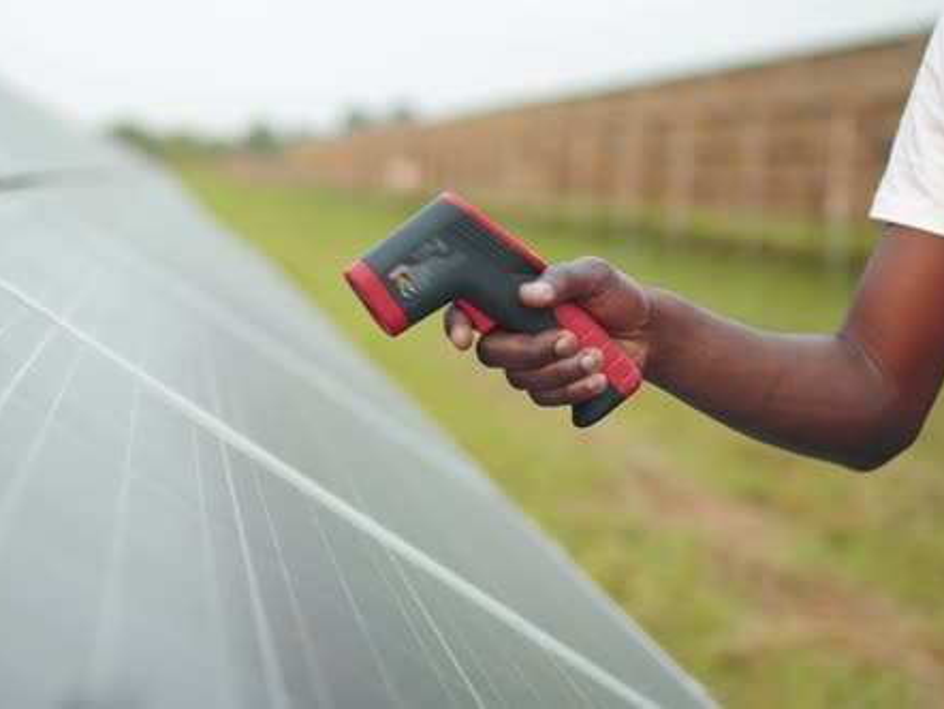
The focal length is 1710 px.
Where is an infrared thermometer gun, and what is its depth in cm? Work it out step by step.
Pixel: (477, 289)
Endpoints: (381, 242), (641, 376)
Apparent span = sqrt((641 - 381)^2 + (376 - 242)^2) = 292 px
True span ≈ 16.5 cm
Depth = focal length * true span / apparent span = 1710 * 16.5 / 292 = 96.6 cm
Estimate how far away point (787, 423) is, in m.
1.09
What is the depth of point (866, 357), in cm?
107.9
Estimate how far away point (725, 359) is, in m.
1.07
